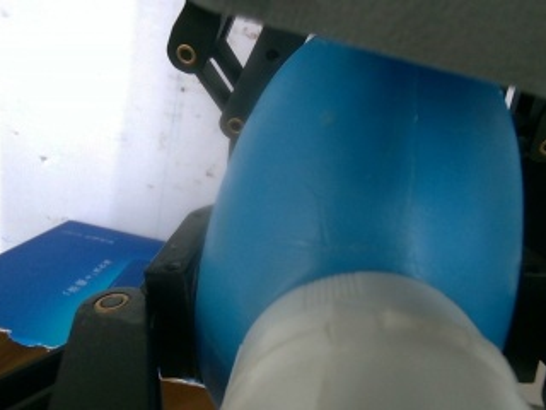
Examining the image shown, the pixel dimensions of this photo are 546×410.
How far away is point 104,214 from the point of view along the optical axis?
364 millimetres

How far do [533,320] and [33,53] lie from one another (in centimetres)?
39.1

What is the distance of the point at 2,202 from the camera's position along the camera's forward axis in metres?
0.371

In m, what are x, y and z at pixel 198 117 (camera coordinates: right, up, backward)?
(-0.064, 0.077, -0.327)

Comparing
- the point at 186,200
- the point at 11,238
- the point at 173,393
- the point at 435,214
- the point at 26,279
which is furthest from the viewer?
the point at 11,238

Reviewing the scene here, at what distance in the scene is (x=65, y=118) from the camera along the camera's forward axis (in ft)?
1.113

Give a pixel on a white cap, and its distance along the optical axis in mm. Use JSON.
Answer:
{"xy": [367, 351], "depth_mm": 47}

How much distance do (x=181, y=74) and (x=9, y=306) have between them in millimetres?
209

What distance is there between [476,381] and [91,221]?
380mm

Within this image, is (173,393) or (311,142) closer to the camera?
(311,142)

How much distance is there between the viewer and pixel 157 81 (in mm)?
321

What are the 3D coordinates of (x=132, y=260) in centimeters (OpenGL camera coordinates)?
(-11.8, -4.7, -31.8)

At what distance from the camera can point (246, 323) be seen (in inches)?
2.63

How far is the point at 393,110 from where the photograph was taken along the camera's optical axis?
0.064 m

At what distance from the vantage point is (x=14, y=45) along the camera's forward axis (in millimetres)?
325

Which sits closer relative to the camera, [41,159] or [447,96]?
[447,96]

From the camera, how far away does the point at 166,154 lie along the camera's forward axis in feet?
1.114
